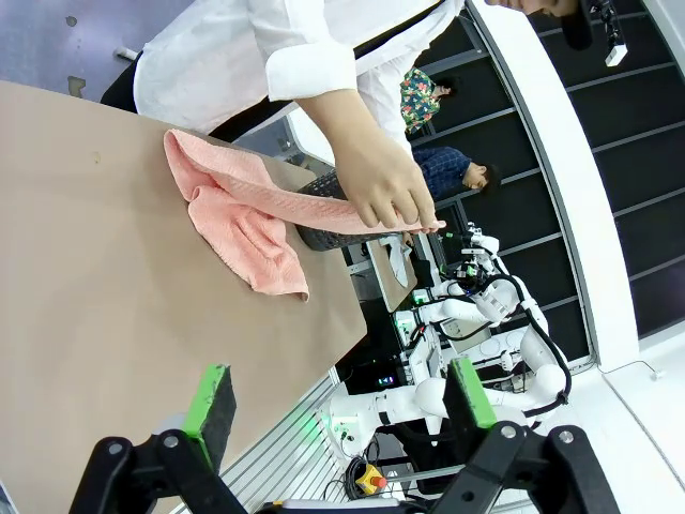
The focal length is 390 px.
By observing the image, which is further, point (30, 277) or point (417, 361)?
point (417, 361)

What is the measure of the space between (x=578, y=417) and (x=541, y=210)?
2.549 m

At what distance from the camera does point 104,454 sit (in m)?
0.090

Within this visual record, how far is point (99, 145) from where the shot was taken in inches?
18.70

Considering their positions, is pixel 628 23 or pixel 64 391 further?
pixel 628 23

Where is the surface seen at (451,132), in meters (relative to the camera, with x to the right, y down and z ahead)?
(1.431, -1.710, 4.744)

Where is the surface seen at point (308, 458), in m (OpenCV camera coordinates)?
(-0.091, 0.542, 0.984)

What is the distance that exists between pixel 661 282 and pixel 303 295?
194.24 inches

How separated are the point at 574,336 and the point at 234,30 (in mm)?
5220

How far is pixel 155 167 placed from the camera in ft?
1.931

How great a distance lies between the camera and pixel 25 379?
0.293 m

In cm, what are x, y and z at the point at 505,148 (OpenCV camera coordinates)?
(210.3, -147.2, 453.0)

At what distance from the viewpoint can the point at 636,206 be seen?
146.51 inches

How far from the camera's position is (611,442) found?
272.4 cm

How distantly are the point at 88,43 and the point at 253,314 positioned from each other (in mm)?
1811

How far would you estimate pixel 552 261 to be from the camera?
446.9 centimetres

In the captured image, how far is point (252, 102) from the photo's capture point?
739mm

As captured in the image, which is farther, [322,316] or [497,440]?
[322,316]

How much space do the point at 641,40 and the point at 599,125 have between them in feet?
4.987

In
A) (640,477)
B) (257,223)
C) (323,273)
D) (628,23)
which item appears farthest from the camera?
(628,23)

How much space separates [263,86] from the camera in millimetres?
709

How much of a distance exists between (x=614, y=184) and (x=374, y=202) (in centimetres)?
469.3

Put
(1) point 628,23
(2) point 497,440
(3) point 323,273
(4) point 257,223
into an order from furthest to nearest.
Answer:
1. (1) point 628,23
2. (3) point 323,273
3. (4) point 257,223
4. (2) point 497,440
